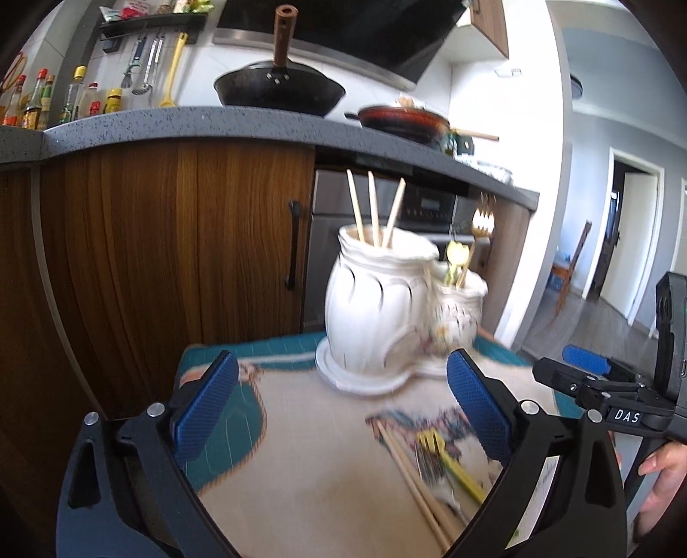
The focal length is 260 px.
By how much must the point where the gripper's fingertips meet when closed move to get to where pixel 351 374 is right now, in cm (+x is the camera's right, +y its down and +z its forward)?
(1.1, 5.2, 10.8)

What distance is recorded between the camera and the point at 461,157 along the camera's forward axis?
32.48 inches

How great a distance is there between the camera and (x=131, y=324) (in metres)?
0.329

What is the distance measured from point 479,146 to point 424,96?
38.0 cm

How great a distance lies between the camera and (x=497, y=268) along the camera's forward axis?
88.8 cm

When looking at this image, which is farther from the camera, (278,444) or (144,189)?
(144,189)

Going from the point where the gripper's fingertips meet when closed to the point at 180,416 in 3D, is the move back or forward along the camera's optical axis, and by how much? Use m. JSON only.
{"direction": "back", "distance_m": 0.068}

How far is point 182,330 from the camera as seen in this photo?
384mm

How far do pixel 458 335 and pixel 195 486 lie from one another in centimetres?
26.5

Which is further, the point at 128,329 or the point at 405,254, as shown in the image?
the point at 128,329

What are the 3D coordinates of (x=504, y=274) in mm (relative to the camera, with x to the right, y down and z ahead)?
(686, -28, 953)

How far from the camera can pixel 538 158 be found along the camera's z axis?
823 millimetres

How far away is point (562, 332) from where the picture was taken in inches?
59.04

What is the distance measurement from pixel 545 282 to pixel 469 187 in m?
0.757

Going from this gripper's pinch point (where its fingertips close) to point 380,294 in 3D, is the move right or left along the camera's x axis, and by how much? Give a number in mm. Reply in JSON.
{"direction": "right", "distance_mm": 30}

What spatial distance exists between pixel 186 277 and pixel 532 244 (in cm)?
124.7

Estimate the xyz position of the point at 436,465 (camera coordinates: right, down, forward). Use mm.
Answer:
(81, 155, 173)

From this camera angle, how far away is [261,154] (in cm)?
34.8

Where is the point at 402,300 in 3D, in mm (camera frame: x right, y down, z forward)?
(47, 14, 196)

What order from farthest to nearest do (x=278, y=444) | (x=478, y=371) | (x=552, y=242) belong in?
1. (x=552, y=242)
2. (x=278, y=444)
3. (x=478, y=371)

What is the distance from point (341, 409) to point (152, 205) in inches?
13.96

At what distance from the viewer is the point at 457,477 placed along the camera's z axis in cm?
15.7

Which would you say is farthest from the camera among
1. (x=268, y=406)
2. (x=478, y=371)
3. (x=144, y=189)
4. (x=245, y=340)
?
(x=245, y=340)

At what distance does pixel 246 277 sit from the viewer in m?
0.412

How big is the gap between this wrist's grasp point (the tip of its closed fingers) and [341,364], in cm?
11.8

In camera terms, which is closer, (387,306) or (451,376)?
(451,376)

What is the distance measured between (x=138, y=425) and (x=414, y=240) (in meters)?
0.240
